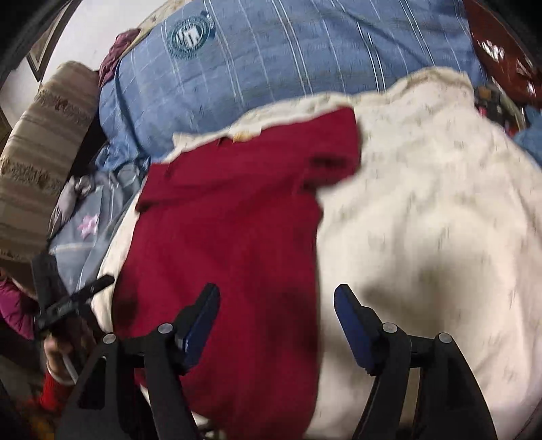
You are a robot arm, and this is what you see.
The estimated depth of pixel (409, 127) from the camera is 225 mm.
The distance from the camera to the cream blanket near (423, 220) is 152 mm.
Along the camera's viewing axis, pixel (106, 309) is 286 mm out.
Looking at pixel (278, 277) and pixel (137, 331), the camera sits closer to pixel (278, 277).
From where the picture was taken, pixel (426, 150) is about 185 mm away.
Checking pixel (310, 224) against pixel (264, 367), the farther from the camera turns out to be pixel (310, 224).
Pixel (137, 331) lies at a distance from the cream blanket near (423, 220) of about 353 mm.
